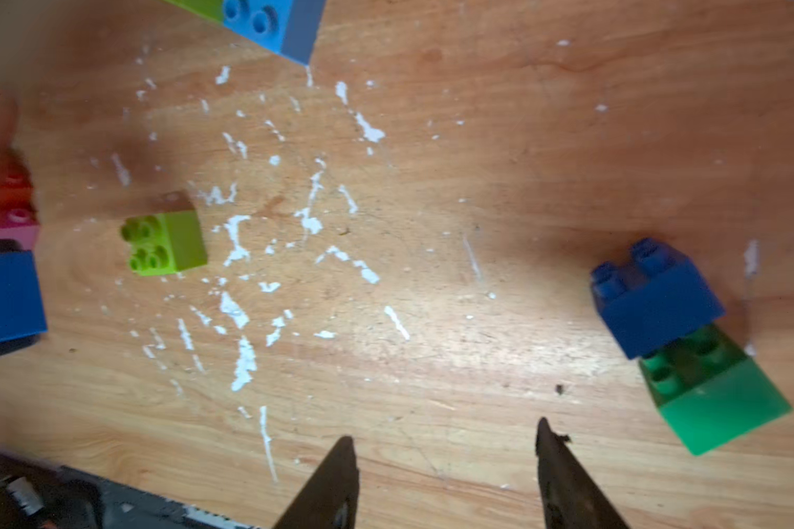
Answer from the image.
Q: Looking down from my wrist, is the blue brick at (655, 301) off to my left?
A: No
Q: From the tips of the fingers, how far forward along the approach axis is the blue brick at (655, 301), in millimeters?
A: 32 mm
